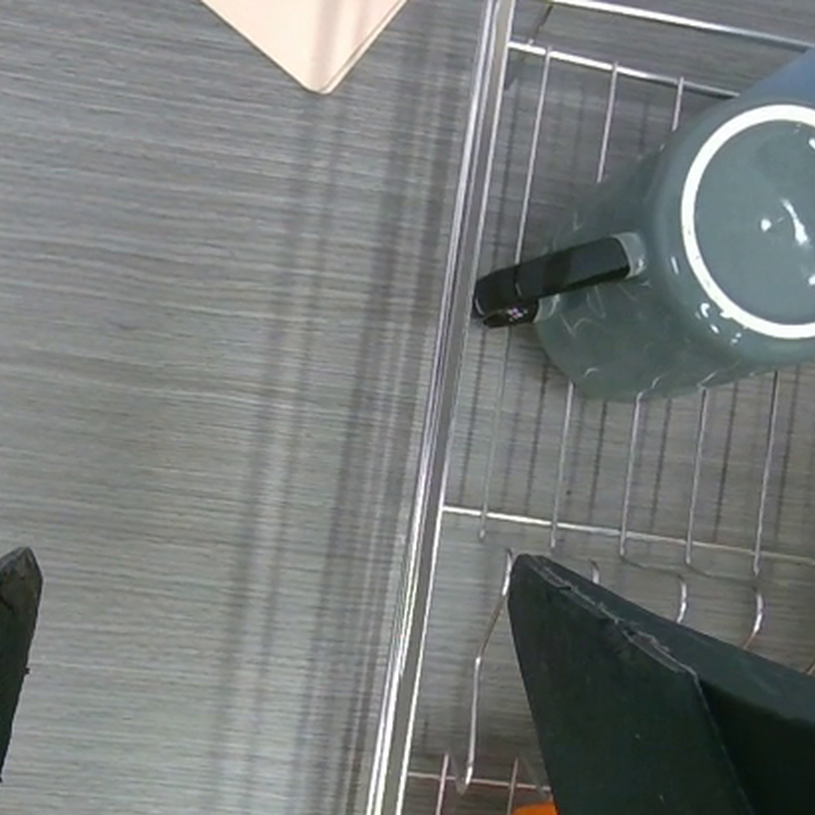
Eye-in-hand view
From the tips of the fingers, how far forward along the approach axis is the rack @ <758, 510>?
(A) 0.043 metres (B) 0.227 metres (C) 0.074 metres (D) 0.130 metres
(D)
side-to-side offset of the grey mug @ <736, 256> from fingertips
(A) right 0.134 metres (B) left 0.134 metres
(A)
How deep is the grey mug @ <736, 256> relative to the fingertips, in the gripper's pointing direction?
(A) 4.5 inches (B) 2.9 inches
(A)
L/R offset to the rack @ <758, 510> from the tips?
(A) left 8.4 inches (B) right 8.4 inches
(B)
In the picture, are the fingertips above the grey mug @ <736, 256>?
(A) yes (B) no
(B)
